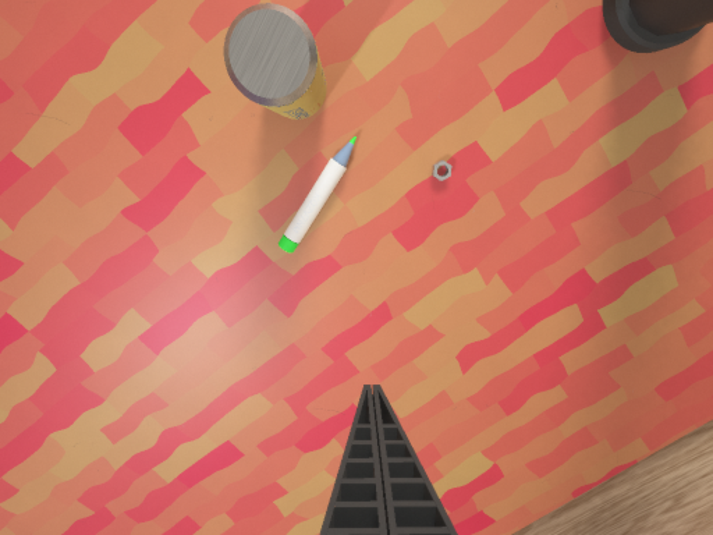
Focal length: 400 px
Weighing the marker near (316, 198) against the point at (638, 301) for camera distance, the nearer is the marker near (316, 198).
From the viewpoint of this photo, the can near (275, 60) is 0.223 metres away.
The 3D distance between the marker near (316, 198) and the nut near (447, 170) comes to 0.124 metres.
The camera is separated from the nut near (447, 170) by 0.369 metres.
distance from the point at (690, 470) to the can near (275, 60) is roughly 0.668 metres
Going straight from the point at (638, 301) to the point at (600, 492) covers 0.311 metres.
